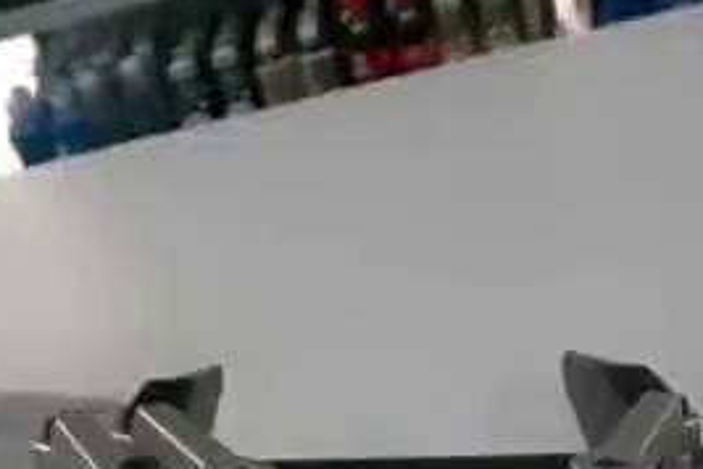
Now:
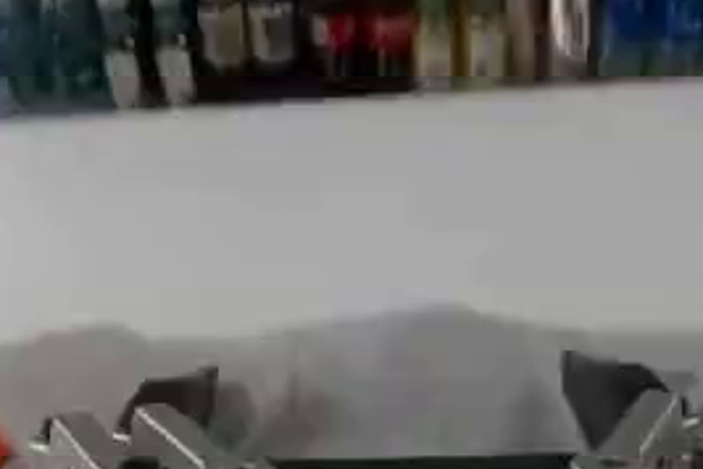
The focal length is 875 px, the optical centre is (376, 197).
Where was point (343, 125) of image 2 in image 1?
[364, 98]
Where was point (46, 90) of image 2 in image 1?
hidden
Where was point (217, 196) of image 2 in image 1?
[285, 154]
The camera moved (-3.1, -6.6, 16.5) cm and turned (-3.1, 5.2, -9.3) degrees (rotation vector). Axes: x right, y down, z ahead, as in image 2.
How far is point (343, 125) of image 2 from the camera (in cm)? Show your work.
In image 1: (364, 98)
Lens distortion: small
Corrected for the turn = (364, 98) rotated by (3.1, -5.2, 9.3) degrees = (304, 42)
Disparity in y = 42 - 125 = -83 px
Pixels from centre = 42 - 197 = -155 px
Depth = (focal length · move down - pixels from centre · move ahead) / disparity = (875 · (-6.6) - (-155) · 16.5) / (-83) = (-5775 - (-2557.5)) / (-83) = -3217.5 / (-83) = 38.8 cm
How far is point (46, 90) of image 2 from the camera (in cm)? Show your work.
In image 1: hidden, so can't triangulate
Depth by eye ≈ 124.5 cm
